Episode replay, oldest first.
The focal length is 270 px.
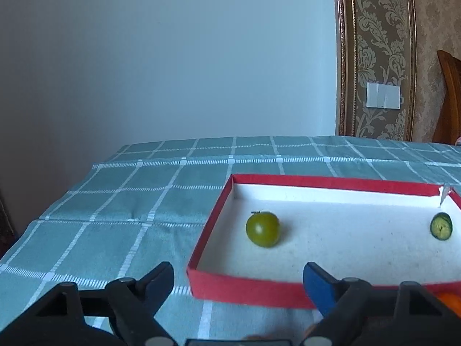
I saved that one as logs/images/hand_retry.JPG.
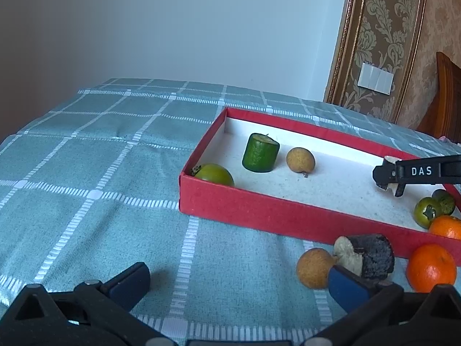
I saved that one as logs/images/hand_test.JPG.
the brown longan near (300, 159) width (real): 3.2 cm.
